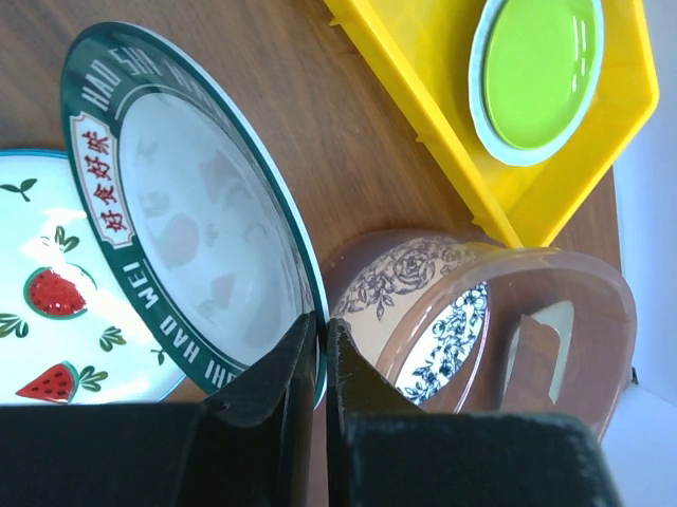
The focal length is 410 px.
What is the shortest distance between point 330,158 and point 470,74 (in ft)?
0.446

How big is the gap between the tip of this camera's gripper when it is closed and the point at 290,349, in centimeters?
4.2

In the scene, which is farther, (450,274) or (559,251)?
(559,251)

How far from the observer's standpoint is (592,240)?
596 mm

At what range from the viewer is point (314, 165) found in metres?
0.346

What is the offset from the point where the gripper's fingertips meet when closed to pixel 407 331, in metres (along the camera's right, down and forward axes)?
(0.044, 0.019, 0.091)

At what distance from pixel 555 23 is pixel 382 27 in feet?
0.670

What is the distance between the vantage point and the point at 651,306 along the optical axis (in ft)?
2.339

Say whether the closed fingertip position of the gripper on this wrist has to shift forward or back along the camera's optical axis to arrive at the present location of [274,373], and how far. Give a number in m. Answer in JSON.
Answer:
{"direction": "back", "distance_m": 0.058}

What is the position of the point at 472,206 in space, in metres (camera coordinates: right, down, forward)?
(0.131, -0.052, 0.426)

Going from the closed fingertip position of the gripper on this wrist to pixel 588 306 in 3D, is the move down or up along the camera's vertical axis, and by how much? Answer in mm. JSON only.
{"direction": "down", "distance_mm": 25}

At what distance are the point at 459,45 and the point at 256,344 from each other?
1.064 ft

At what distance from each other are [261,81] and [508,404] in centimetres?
47.7

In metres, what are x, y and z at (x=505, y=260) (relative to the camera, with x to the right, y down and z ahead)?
(0.101, 0.002, 0.260)

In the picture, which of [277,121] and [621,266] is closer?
[277,121]

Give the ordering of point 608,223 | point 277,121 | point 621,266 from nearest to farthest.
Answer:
point 277,121 → point 608,223 → point 621,266

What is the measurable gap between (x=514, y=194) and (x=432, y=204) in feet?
0.393

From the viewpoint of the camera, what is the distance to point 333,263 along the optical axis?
0.387m

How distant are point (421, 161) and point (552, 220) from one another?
0.544 ft

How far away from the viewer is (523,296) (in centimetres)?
48.5

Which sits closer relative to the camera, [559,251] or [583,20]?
[559,251]

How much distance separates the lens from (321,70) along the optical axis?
0.321 metres

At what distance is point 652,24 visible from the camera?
44.0cm

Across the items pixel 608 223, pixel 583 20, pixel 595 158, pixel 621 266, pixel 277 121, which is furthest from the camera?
pixel 621 266

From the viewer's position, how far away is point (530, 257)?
0.271m

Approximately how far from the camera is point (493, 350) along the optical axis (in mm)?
543

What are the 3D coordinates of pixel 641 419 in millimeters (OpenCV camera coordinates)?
(632, 348, 870)
